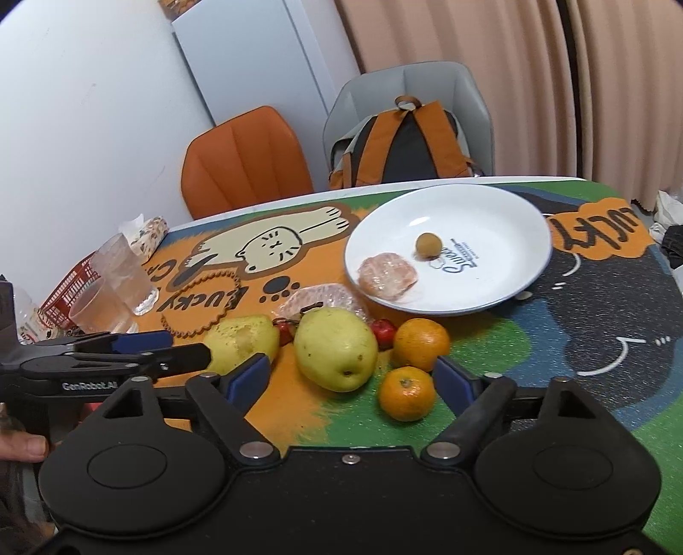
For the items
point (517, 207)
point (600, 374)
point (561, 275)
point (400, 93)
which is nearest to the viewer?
point (600, 374)

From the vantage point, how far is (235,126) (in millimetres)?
1042

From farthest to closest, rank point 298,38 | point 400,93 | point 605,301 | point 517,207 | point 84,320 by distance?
point 298,38 → point 400,93 → point 84,320 → point 517,207 → point 605,301

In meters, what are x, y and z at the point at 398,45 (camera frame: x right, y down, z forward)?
(0.216, -1.077, 1.144)

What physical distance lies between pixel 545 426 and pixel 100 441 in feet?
0.327

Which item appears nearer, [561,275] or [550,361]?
[550,361]

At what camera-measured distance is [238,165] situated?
1085 millimetres

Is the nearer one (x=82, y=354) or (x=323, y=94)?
(x=82, y=354)

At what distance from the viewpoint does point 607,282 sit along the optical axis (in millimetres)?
234

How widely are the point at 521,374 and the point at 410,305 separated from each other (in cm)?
10.7

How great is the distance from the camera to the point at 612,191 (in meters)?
0.326

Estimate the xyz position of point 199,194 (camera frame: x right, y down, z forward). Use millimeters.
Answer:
(-561, -326, 1054)

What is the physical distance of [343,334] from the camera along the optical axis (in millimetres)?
222

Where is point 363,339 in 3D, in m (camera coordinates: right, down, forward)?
(0.009, 0.041, 0.223)

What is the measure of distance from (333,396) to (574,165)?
159.8 cm

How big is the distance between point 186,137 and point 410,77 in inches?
34.04

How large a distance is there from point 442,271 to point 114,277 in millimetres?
459

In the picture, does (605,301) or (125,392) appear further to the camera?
(605,301)

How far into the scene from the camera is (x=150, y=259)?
630mm

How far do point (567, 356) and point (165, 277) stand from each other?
61.0 cm

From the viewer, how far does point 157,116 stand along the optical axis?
2.942 feet

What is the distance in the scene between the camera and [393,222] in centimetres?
36.6

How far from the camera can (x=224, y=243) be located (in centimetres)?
54.0
